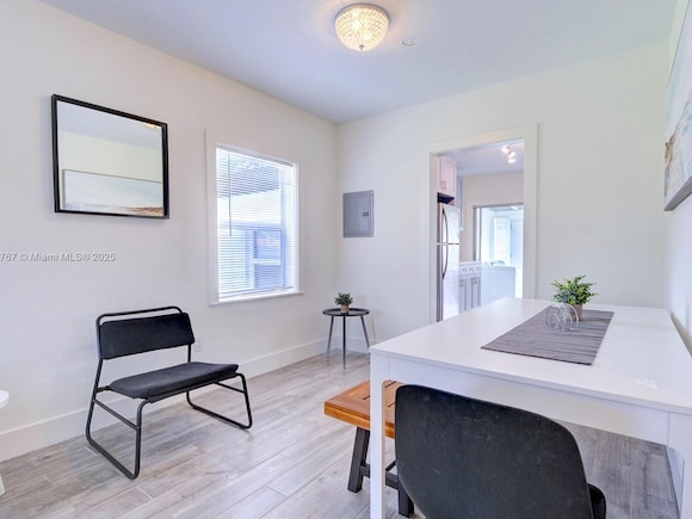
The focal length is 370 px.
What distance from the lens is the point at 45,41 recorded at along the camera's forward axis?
2102 millimetres

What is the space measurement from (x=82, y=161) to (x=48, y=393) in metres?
1.37

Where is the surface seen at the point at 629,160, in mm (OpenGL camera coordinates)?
(2010, 703, -2644)

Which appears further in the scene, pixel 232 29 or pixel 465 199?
pixel 465 199

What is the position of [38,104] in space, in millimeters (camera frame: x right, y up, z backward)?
(-1733, 876, -2081)

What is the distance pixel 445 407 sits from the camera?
0.85m

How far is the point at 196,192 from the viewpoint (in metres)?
2.85

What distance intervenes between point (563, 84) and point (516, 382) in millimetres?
2778

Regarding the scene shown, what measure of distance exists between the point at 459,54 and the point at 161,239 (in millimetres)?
2504

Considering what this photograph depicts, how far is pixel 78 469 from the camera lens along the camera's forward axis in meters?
1.92

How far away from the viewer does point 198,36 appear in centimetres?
240

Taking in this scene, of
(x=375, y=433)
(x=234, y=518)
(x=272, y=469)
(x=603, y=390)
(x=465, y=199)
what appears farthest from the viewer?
(x=465, y=199)

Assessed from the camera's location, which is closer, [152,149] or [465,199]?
[152,149]

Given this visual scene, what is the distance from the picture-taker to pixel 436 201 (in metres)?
3.62

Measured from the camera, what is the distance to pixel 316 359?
3787 mm

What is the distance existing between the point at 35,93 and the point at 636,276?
400 centimetres

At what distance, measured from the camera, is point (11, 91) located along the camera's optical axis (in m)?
1.99

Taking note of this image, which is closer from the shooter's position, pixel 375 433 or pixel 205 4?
pixel 375 433

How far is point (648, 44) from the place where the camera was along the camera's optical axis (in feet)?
8.26

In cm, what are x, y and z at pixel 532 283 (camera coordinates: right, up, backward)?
(152, -19, -304)

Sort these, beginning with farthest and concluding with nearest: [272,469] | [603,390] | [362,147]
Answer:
[362,147] → [272,469] → [603,390]

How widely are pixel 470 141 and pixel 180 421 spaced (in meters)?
3.16

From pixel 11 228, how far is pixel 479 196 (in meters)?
6.14
